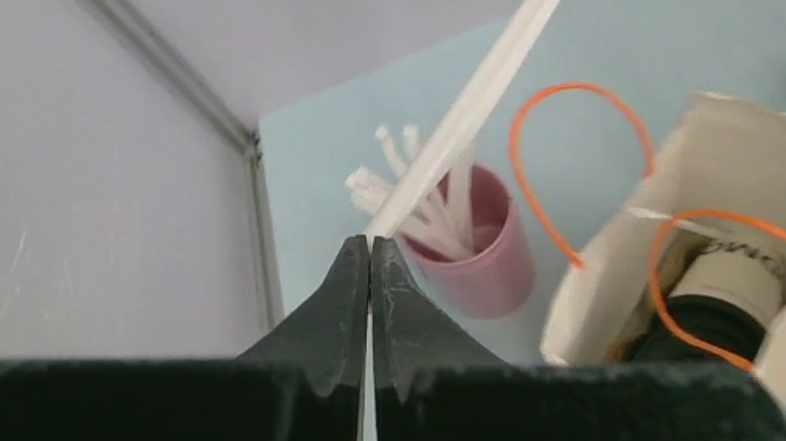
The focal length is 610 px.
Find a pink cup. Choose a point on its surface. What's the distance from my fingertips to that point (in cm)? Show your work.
Where the fingertips would meet: at (370, 237), depth: about 14.9 cm
Pink cup: at (488, 284), depth: about 56.6 cm
Forward = object depth - fingertip depth = 56.6 - 14.9 = 41.7 cm
Right of the fingertips: about 10.5 cm
Down from the fingertips: about 9.4 cm
Straight-line distance = sqrt(forward^2 + right^2 + down^2) = sqrt(41.7^2 + 10.5^2 + 9.4^2) = 44.0 cm
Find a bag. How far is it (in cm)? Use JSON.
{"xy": [737, 156], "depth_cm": 41.9}
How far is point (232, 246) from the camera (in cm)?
77.6
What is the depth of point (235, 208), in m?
0.824
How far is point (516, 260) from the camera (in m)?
0.568
